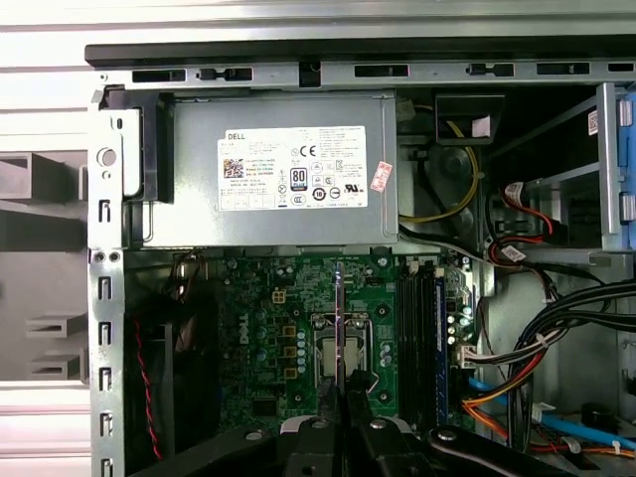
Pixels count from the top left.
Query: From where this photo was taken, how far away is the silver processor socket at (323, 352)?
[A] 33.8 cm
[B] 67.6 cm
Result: A
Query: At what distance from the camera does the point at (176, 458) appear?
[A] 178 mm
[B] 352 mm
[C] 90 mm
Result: C
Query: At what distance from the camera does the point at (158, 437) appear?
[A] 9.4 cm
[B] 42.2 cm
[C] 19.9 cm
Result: C
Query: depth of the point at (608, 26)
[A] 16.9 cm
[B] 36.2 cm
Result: B
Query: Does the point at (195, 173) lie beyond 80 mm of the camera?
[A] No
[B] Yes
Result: B
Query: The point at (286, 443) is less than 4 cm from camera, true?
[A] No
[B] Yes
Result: A
